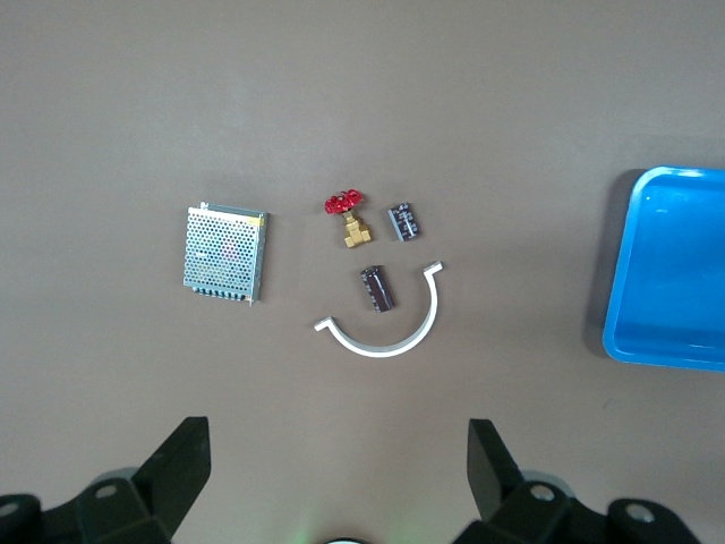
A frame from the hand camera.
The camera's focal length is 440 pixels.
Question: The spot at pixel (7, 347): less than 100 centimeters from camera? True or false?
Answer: true

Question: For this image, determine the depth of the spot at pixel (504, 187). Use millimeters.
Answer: 596 millimeters

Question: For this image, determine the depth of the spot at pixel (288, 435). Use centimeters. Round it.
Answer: 68 centimeters

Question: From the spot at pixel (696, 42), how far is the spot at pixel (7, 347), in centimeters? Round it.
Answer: 107 centimeters

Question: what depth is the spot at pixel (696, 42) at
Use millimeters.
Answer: 550 millimeters

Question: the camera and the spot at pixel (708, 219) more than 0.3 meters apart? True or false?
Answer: true

